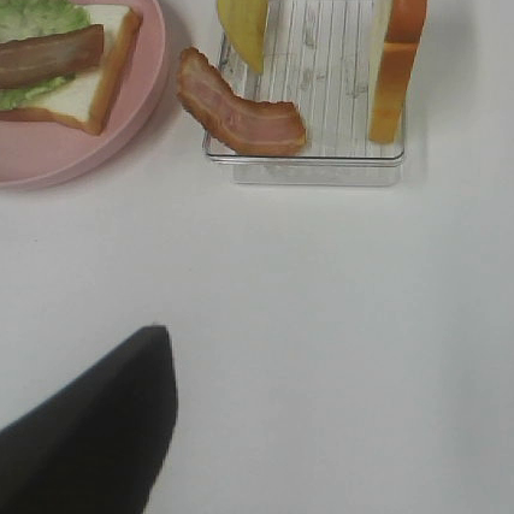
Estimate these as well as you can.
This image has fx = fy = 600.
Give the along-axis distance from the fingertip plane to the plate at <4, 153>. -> ~34.1 centimetres
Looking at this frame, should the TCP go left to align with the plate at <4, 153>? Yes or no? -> yes
